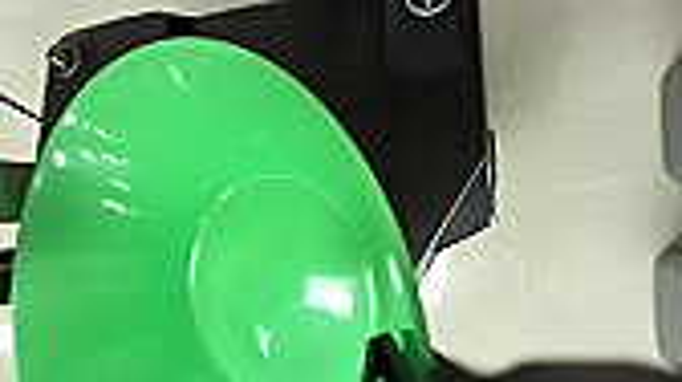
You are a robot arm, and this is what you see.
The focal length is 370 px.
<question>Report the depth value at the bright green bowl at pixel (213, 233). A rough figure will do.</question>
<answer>19 centimeters</answer>
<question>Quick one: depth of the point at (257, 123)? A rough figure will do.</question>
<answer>17 centimeters</answer>
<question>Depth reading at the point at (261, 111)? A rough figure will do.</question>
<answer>17 centimeters</answer>
